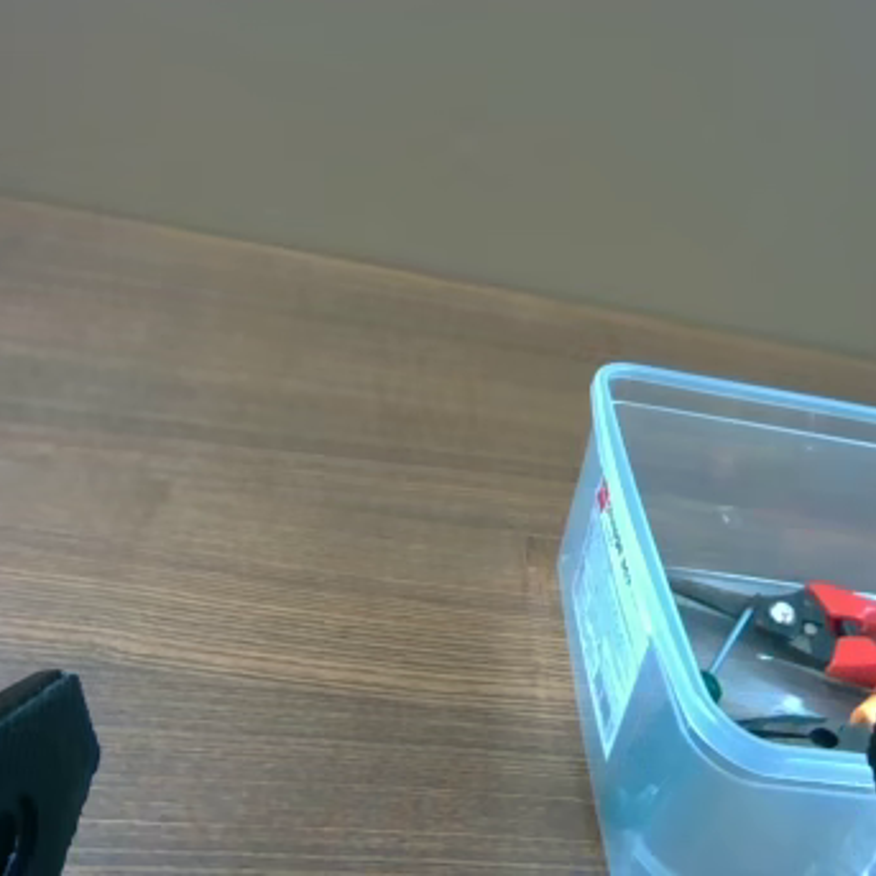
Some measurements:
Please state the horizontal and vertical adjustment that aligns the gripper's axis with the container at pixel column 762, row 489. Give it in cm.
right 12.1 / down 11.8
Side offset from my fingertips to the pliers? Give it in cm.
right 14.5
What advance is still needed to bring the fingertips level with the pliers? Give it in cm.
21.5
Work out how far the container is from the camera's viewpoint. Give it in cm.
36.9
